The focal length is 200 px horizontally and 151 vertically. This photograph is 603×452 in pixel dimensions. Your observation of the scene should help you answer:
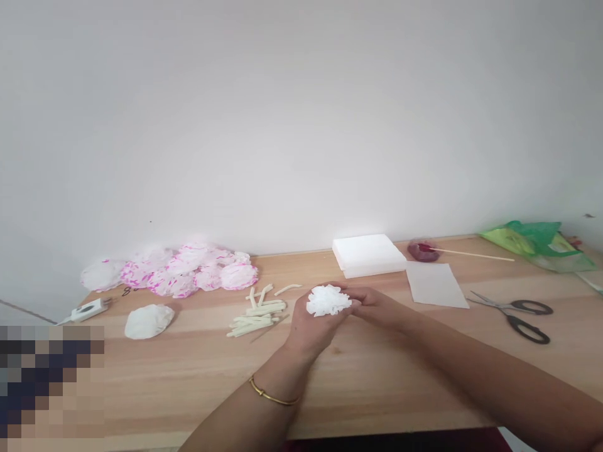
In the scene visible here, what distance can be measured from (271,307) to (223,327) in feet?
0.336

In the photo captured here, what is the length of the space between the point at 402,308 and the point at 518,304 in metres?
0.261

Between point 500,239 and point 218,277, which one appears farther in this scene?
point 500,239

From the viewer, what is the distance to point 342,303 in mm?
265

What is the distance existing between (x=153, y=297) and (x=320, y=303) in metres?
0.455

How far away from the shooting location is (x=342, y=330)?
36.7cm

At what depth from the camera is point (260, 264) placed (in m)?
0.517

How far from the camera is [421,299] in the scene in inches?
15.76

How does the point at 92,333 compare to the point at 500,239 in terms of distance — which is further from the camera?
the point at 500,239

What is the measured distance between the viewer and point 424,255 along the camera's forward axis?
0.476 metres

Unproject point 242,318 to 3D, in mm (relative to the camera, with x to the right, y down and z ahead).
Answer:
(-115, 241, 385)

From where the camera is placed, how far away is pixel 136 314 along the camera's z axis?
0.378 m

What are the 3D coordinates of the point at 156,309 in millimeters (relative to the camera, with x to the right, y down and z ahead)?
(-293, 222, 389)

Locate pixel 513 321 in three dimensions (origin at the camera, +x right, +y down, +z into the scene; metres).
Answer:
(0.366, 0.218, 0.359)

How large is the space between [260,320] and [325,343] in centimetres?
16.4

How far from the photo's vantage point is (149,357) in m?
0.360

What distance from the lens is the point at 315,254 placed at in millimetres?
538

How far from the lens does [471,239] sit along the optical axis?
21.03 inches

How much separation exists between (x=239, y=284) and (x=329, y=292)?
0.250 m

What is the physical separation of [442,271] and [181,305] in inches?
23.72
